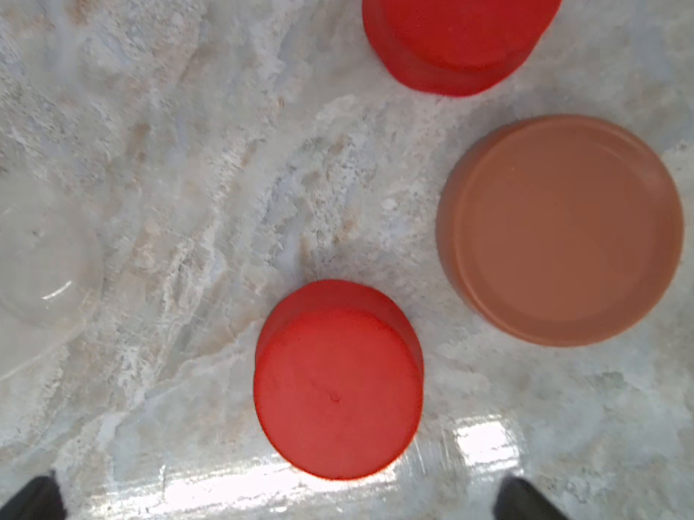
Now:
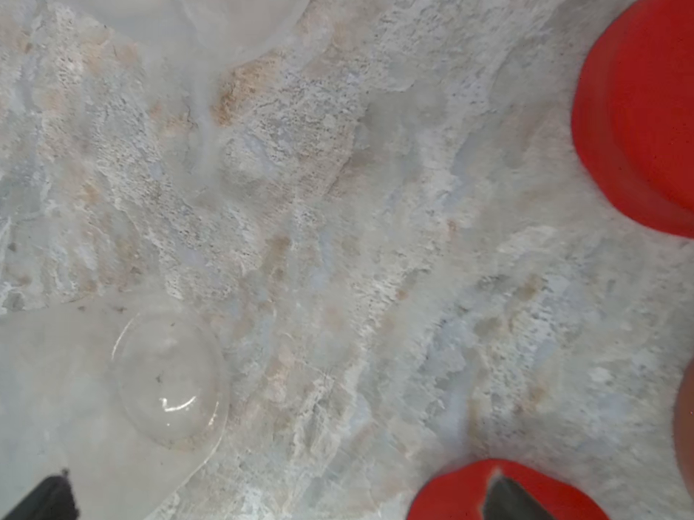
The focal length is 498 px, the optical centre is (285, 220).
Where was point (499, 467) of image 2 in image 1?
[322, 285]
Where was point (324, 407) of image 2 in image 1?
[187, 265]
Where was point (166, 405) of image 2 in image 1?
[43, 291]
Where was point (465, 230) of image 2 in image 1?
[291, 104]
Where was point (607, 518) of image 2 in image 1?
[397, 307]
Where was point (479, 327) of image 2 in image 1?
[305, 180]
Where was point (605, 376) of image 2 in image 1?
[392, 204]
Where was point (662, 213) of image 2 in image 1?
[418, 72]
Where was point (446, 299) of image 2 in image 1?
[280, 161]
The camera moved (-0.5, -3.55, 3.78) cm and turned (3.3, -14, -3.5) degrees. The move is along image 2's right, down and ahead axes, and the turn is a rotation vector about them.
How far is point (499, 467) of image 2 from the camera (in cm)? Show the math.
Same point in image 1: (322, 285)
Lens distortion: small, but non-square pixels can throw off triangulation
Depth ≈ 16.1 cm
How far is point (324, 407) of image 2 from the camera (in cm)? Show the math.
Same point in image 1: (187, 265)
Lens distortion: small, but non-square pixels can throw off triangulation
Depth ≈ 18.9 cm
